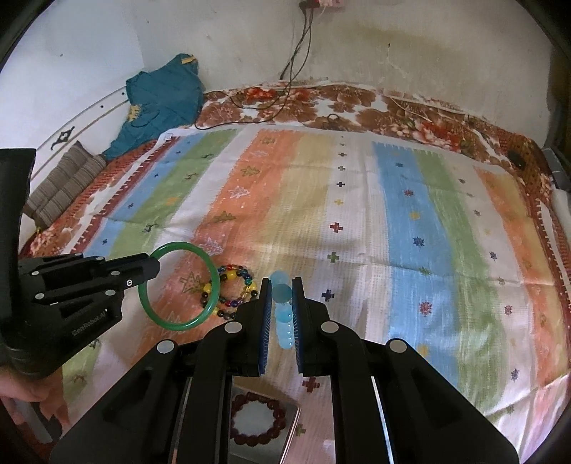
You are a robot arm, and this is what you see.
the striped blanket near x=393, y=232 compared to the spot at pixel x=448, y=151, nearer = the striped blanket near x=393, y=232
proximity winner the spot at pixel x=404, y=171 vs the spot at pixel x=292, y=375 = the spot at pixel x=292, y=375
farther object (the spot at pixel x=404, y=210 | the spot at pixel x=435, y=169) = the spot at pixel x=435, y=169
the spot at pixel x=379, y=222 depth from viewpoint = 34 cm
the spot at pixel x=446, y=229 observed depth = 32 cm
